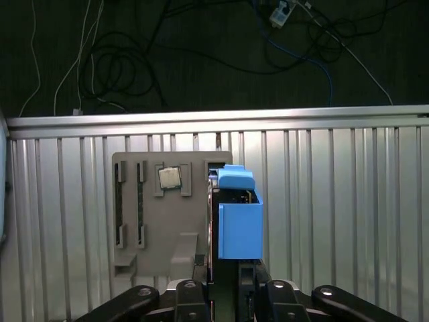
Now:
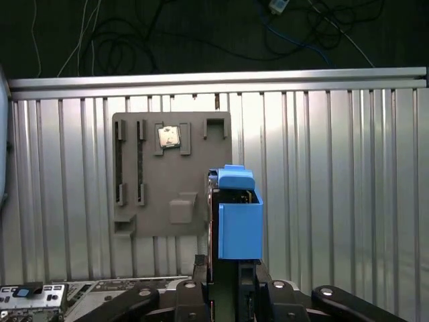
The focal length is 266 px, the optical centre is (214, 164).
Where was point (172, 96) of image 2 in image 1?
[173, 135]
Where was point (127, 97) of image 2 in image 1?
[126, 136]
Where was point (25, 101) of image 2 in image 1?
[23, 140]
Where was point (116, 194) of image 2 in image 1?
[117, 236]
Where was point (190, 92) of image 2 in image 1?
[190, 131]
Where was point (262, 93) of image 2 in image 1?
[264, 132]
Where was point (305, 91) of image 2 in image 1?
[308, 130]
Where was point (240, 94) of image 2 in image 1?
[241, 132]
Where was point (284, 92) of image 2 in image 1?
[286, 130]
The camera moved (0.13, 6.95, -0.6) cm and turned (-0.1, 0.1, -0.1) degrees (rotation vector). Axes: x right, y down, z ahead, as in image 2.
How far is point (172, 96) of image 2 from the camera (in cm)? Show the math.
Match in image 1: (173, 135)
Lens distortion: small
With the camera's turn undone = (173, 135) rotated by (0.1, -0.1, 0.1) degrees = (173, 134)
Parallax in y = 134 - 96 = 38 px
Pixels from centre = 134 - 164 = -30 px
Depth = (focal length · move down - pixels from centre · move ahead) / parallax = (266 · 6.95 - (-30) · (-0.6)) / 38 = (1848.7 - 18) / 38 = 1830.7 / 38 = 48.2 cm
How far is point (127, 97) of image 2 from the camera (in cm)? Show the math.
Match in image 1: (126, 136)
Lens distortion: small
With the camera's turn undone = (126, 136) rotated by (0.1, -0.1, 0.1) degrees = (126, 135)
Parallax in y = 135 - 97 = 38 px
Pixels from centre = 135 - 164 = -29 px
Depth = (focal length · move down - pixels from centre · move ahead) / parallax = (266 · 6.95 - (-29) · (-0.6)) / 38 = (1848.7 - 17.4) / 38 = 1831.3 / 38 = 48.2 cm
